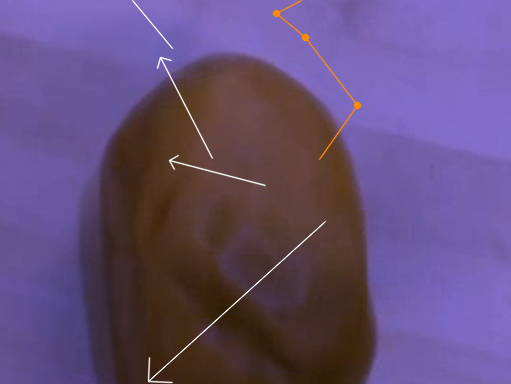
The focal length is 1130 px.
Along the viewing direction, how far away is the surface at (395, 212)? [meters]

0.285

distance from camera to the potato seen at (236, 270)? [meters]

0.219

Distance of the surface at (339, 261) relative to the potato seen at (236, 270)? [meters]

0.021

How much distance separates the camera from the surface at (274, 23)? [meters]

0.297

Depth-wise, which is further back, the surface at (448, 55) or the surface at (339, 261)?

surface at (448, 55)

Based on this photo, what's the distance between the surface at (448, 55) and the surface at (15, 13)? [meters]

0.112

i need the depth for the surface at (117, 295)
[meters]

0.236

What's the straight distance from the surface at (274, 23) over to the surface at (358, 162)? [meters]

0.043

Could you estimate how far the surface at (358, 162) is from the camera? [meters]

0.288

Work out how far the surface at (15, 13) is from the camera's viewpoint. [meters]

0.291

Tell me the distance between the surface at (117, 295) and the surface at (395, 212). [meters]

0.082

